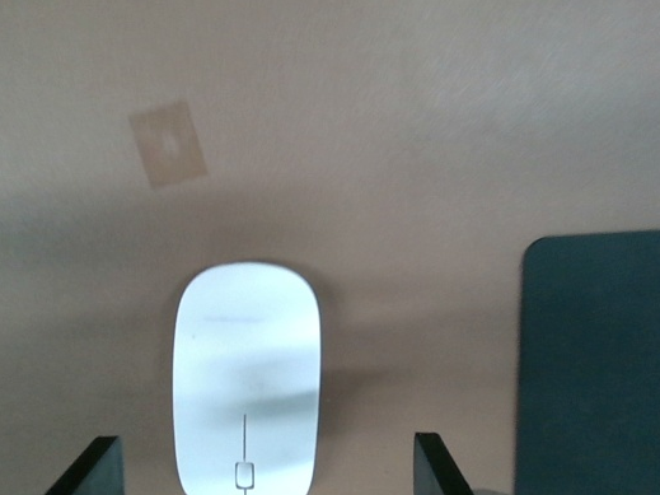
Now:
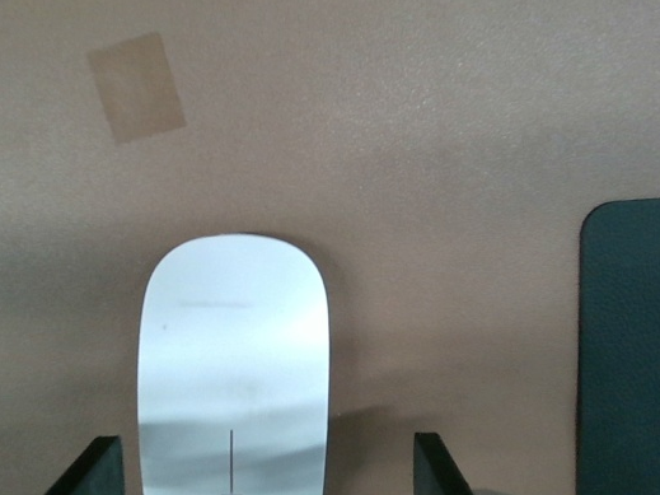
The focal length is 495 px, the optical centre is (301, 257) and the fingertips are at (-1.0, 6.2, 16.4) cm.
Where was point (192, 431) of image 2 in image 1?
[215, 414]
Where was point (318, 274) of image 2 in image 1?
[312, 295]
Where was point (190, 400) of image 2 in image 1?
[213, 391]
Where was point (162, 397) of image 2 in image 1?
[191, 389]
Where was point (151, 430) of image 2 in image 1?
[183, 412]
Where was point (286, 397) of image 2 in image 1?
[287, 389]
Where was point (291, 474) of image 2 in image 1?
[290, 446]
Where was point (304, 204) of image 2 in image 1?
[302, 239]
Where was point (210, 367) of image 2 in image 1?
[229, 366]
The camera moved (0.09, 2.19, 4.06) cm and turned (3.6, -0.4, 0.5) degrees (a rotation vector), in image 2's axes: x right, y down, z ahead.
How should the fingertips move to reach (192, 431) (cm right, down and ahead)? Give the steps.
In image 1: (215, 414)
Lens distortion: small
Corrected for the turn = (215, 414) rotated by (-3.6, 0.4, -0.5) degrees = (218, 450)
Shift in x = 218 - 192 = 26 px
Pixels from centre = 218 - 301 = -83 px
Depth = (focal length · move right - pixels from centre · move ahead) / shift = (495 · 0.09 - (-83) · 4.06) / 26 = (44.55 - (-336.98)) / 26 = 381.53 / 26 = 14.7 cm
Right of the camera = (x - centre x) · depth / focal length = (192 - 301) · 14.7 / 495 = -3.2 cm
Down from the camera = (y - centre y) · depth / focal length = (431 - 257) · 14.7 / 495 = 5.2 cm
From the fingertips = (right, down, depth) - fingertips = (-3.2, 5.2, 14.7) - (-1.0, 6.2, 16.4) = (-2.2, -1.0, -1.7) cm
Between the fingers? maybe
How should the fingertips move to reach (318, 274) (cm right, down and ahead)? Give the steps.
In image 1: (312, 295)
Lens distortion: small
Corrected for the turn = (312, 295) rotated by (-3.6, 0.4, -0.5) degrees = (316, 326)
Shift in y = 326 - 274 = 52 px
Pixels from centre = 326 - 257 = 69 px
Depth = (focal length · move down - pixels from centre · move ahead) / shift = (495 · 2.19 - 69 · 4.06) / 52 = (1084.05 - 280.14) / 52 = 803.91 / 52 = 15.5 cm
Right of the camera = (x - centre x) · depth / focal length = (318 - 301) · 15.5 / 495 = 0.5 cm
Down from the camera = (y - centre y) · depth / focal length = (274 - 257) · 15.5 / 495 = 0.5 cm
From the fingertips = (right, down, depth) - fingertips = (0.5, 0.5, 15.5) - (-1.0, 6.2, 16.4) = (1.5, -5.7, -0.9) cm
Between the fingers? no
